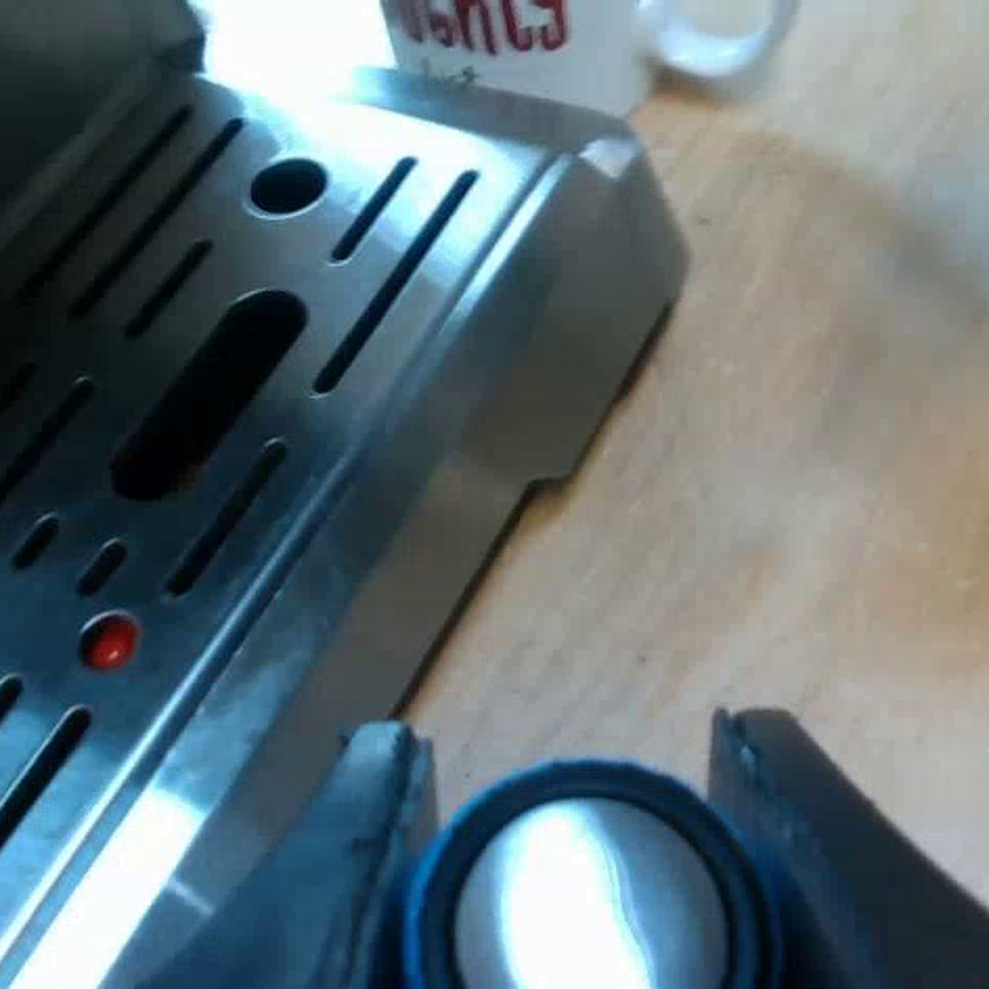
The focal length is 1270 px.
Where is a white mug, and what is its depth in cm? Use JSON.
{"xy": [587, 53], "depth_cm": 34.3}
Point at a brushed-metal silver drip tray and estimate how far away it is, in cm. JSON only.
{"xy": [214, 430], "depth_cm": 25.9}
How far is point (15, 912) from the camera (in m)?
0.196
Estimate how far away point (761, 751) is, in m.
0.105
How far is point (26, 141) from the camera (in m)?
0.291
